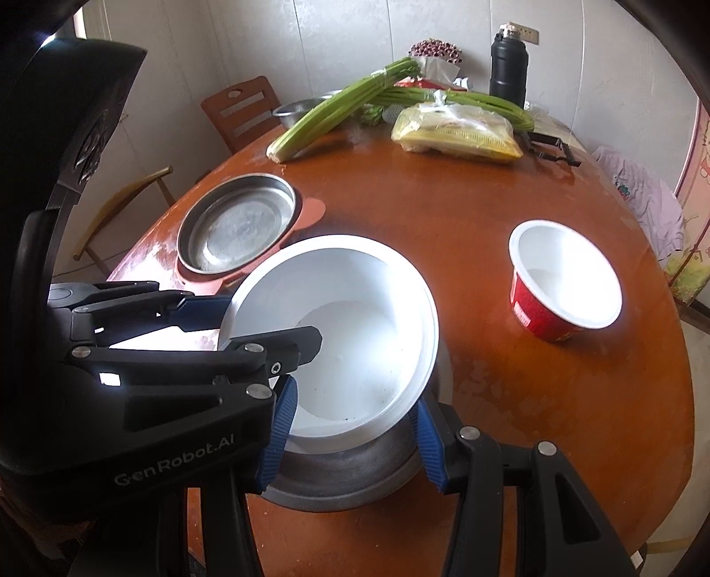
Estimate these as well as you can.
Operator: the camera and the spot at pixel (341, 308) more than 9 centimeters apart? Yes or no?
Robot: Yes
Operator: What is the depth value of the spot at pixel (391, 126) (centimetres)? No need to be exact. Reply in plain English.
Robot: Its depth is about 48 centimeters.
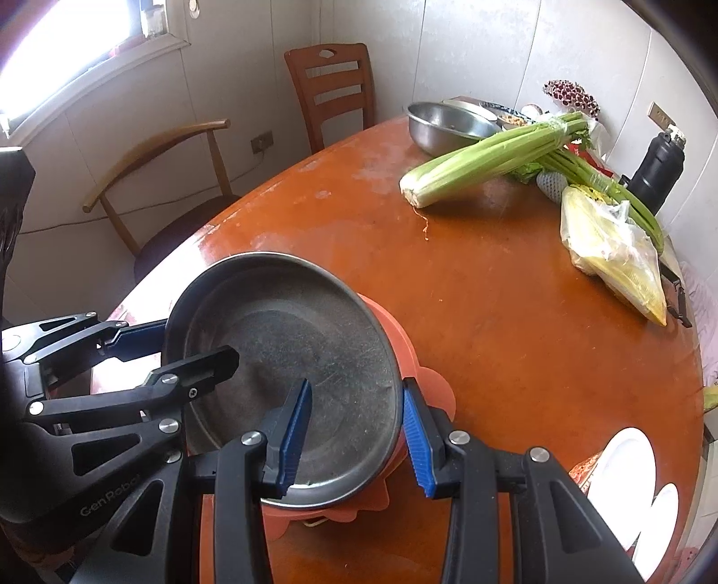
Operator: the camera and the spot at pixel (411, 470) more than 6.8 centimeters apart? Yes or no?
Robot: Yes
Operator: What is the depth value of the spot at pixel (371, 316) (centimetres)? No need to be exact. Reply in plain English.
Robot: Its depth is about 12 centimeters.
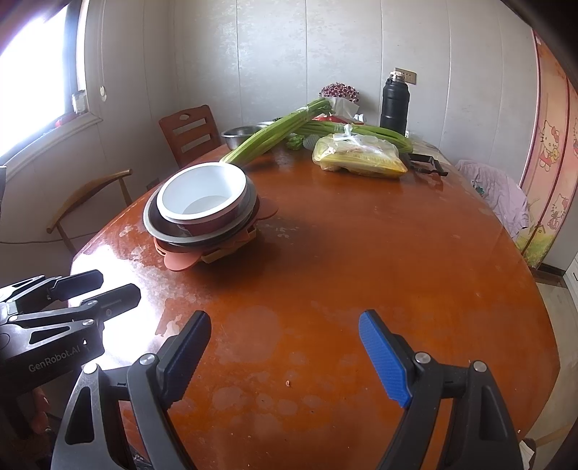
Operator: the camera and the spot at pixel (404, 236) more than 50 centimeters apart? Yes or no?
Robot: No
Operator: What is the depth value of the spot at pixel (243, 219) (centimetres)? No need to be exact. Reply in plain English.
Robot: Its depth is about 24 centimeters.
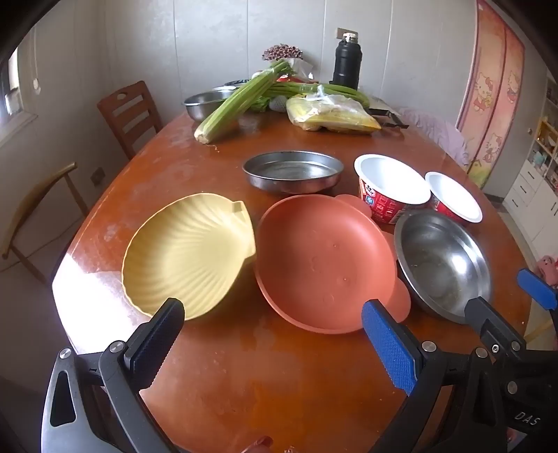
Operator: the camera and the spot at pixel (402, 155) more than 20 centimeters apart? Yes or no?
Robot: Yes
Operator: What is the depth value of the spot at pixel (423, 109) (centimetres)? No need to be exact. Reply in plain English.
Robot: Its depth is about 100 centimeters.
